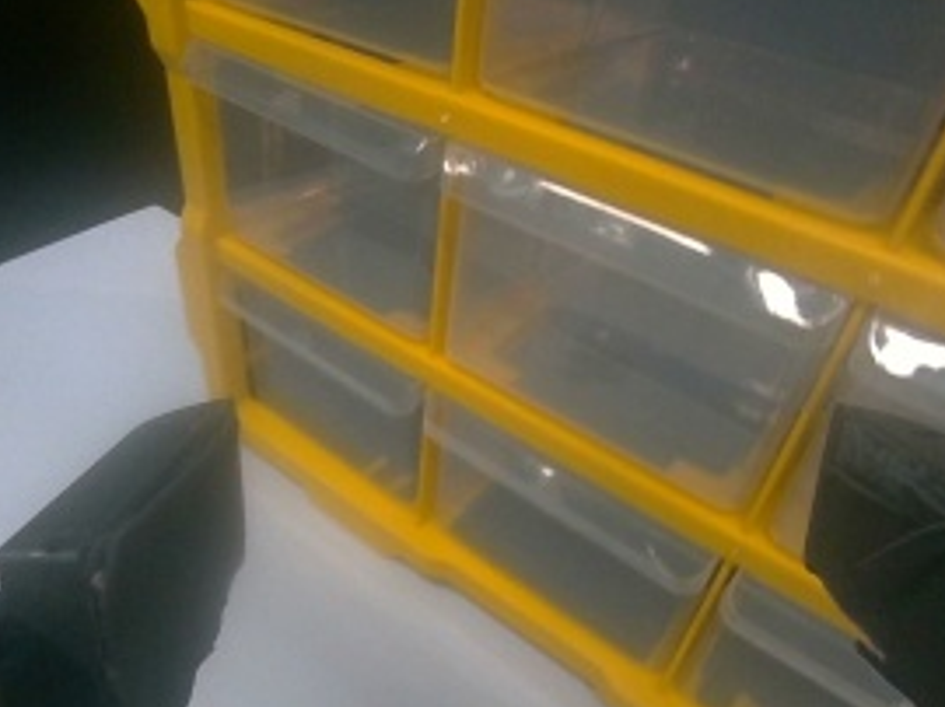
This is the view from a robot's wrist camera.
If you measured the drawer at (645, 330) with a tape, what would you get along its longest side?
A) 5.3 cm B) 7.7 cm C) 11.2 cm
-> C
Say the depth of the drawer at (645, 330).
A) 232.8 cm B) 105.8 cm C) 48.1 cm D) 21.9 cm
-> D
